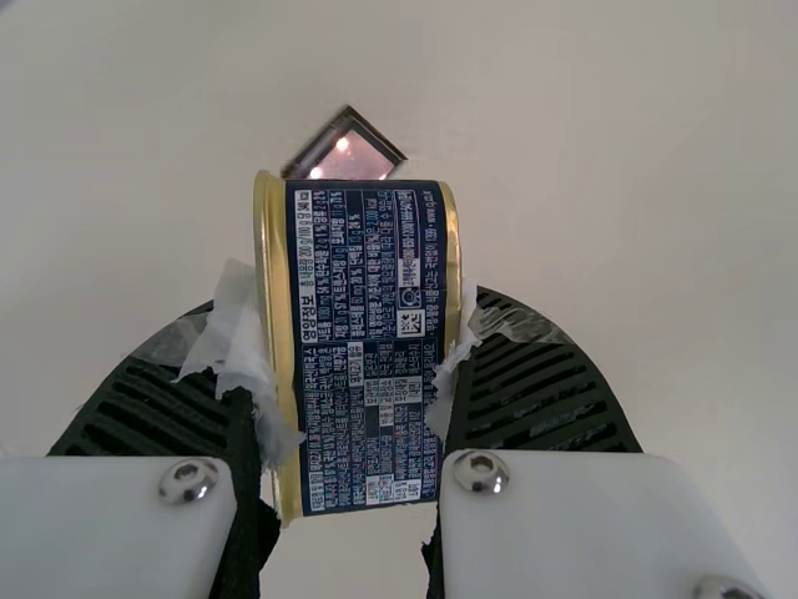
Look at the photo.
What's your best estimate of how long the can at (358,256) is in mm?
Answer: 78 mm
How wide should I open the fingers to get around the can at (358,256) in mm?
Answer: 42 mm
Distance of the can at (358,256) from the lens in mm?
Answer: 107 mm
